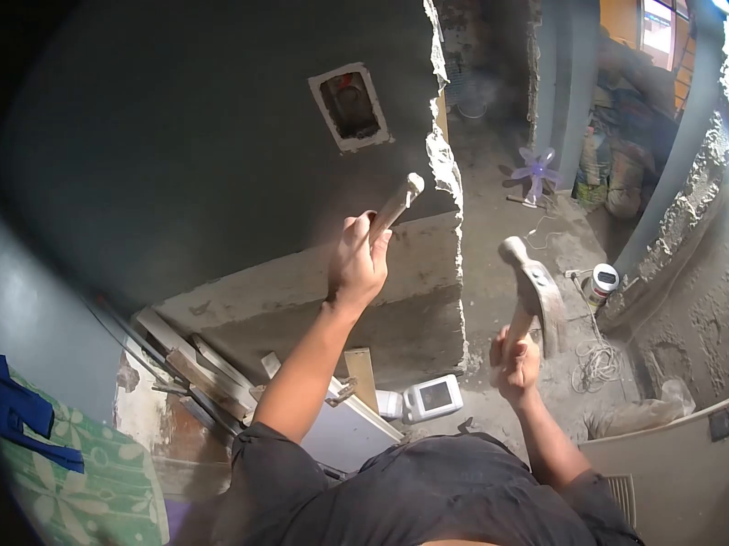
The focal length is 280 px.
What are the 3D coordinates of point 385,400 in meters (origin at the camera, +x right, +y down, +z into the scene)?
(0.092, 0.652, 1.322)

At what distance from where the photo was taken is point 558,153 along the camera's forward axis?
1549 mm

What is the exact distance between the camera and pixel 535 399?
329 mm

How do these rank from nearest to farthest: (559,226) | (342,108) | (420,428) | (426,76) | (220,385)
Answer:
(426,76) → (342,108) → (220,385) → (420,428) → (559,226)

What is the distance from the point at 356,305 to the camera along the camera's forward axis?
38.4cm

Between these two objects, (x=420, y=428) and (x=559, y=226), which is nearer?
(x=420, y=428)

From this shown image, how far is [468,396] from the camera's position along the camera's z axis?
1.361m

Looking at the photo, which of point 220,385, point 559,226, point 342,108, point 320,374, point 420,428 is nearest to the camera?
point 342,108

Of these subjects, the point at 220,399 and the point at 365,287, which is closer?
the point at 365,287

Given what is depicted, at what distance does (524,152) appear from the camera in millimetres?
1687

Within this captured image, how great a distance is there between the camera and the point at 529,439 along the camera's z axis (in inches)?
13.11

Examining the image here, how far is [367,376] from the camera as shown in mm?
961

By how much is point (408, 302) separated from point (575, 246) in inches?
64.42

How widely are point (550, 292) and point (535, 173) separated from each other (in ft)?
6.536

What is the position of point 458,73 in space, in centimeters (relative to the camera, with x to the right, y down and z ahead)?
(99.5, -237.7, 252.8)

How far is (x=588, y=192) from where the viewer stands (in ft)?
5.578

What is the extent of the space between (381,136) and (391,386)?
4.610 ft

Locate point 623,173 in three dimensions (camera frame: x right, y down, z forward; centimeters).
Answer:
(195.2, -84.0, 136.2)

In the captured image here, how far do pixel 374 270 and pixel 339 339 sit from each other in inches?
4.27

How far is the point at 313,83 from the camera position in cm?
25.9

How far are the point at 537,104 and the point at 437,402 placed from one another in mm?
2049

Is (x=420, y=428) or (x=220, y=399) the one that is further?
(x=420, y=428)

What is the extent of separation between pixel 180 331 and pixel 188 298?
24.6 centimetres
